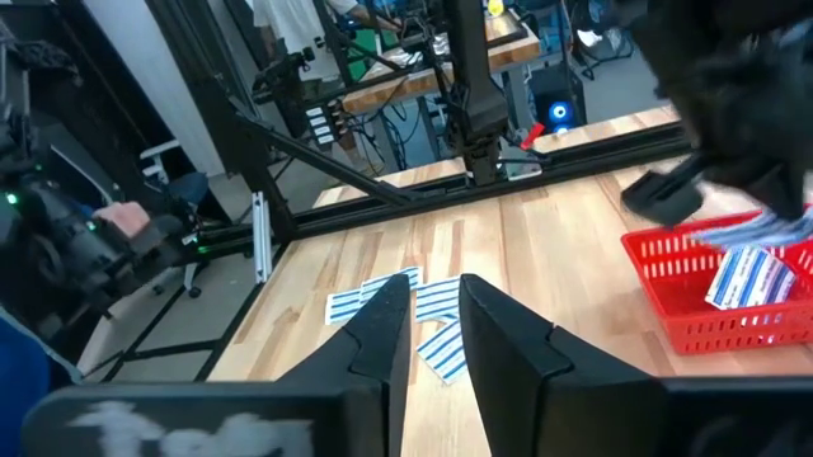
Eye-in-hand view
From the end effector fingertips to the blue-striped packet @ (436, 296) it is 39.6 centimetres.
From the end effector fingertips to the red basket @ (676, 264) it is 38.0 centimetres.
From the end effector fingertips to the striped packet @ (752, 283) it is 35.5 centimetres.
